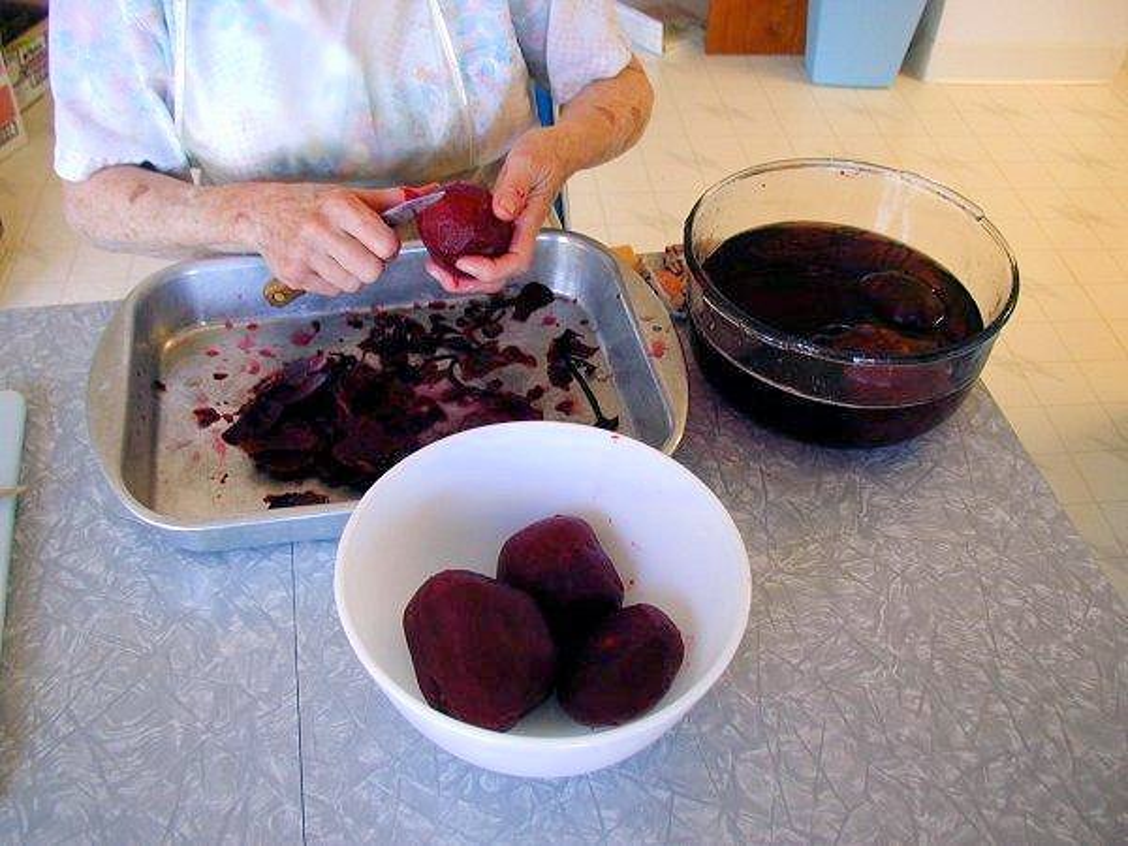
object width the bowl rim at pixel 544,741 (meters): 0.21
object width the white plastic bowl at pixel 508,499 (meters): 0.24
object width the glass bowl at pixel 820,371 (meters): 0.22
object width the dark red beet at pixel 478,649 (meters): 0.09
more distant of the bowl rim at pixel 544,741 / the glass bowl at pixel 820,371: glass bowl
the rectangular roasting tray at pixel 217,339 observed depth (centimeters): 107
